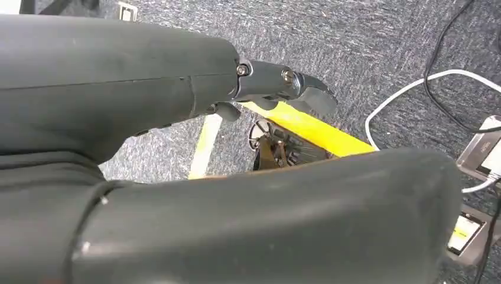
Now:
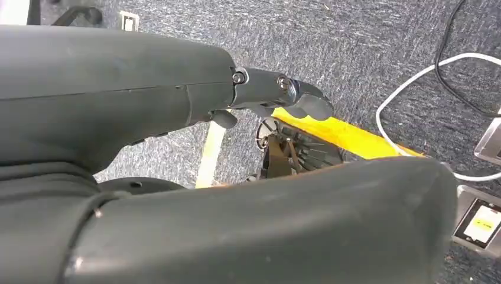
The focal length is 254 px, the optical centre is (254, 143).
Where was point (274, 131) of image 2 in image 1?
[266, 132]
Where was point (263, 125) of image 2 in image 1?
[256, 126]
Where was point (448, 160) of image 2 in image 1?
hidden
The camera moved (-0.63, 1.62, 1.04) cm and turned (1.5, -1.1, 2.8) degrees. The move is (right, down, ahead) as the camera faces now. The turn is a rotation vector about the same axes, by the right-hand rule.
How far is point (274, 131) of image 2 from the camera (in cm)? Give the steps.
Match in image 1: (266, 132)
Lens distortion: small
Corrected for the turn = (266, 132) rotated by (-1.5, 1.1, -2.8) degrees = (270, 138)
Disparity in y = 138 − 131 = 7 px, too small to triangulate
Estimated depth ≈ 55.2 cm
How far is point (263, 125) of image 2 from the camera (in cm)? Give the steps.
Match in image 1: (256, 126)
Lens distortion: small
Corrected for the turn = (256, 126) rotated by (-1.5, 1.1, -2.8) degrees = (260, 132)
Disparity in y = 132 − 125 = 7 px, too small to triangulate
Estimated depth ≈ 58.4 cm
